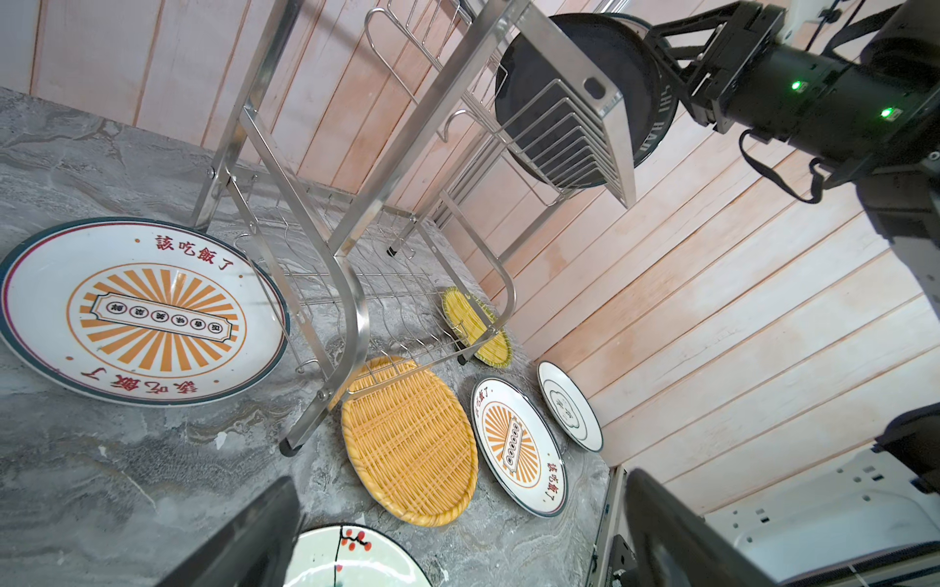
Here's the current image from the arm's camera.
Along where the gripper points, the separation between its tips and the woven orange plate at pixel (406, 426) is 0.214 metres.
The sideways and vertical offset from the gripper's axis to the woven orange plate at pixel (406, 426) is 0.057 metres left and 0.196 metres down.
